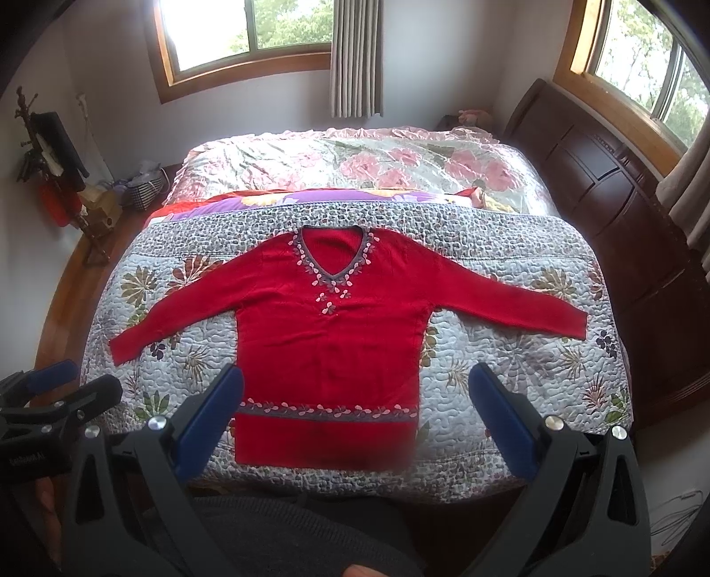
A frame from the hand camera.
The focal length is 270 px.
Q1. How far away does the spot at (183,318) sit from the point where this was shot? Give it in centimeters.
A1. 59.3

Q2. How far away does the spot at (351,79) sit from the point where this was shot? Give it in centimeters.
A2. 142.3

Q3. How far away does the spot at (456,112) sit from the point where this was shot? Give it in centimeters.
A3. 171.9

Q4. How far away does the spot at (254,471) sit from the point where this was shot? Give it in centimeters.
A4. 45.1

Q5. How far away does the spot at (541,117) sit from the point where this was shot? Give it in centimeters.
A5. 105.6

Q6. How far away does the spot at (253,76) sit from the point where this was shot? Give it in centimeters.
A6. 141.9

